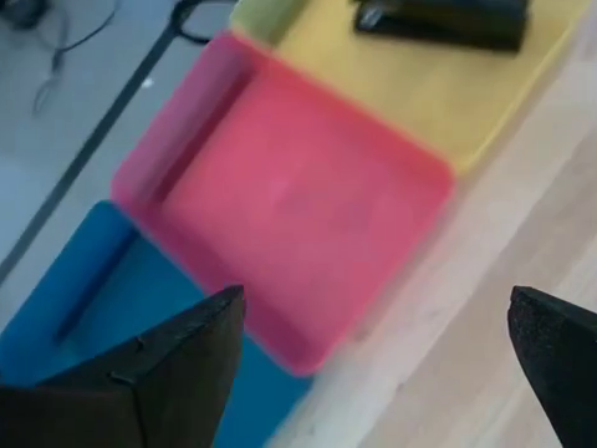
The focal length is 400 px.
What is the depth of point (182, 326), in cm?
8.0
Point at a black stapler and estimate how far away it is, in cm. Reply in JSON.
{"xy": [484, 24], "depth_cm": 32.9}
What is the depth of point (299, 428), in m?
0.345
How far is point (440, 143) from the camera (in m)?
0.357
